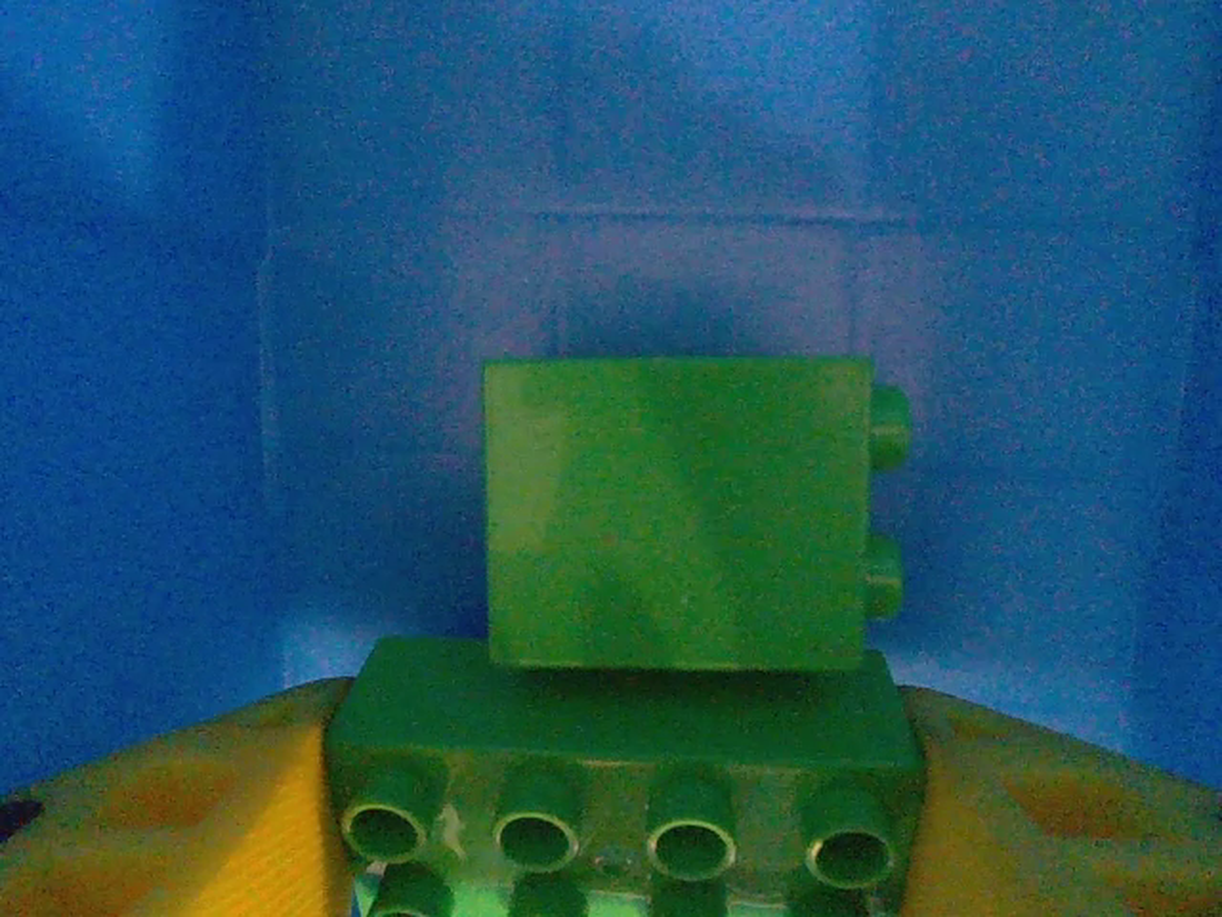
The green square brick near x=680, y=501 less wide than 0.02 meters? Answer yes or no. No
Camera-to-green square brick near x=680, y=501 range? 0.073 meters
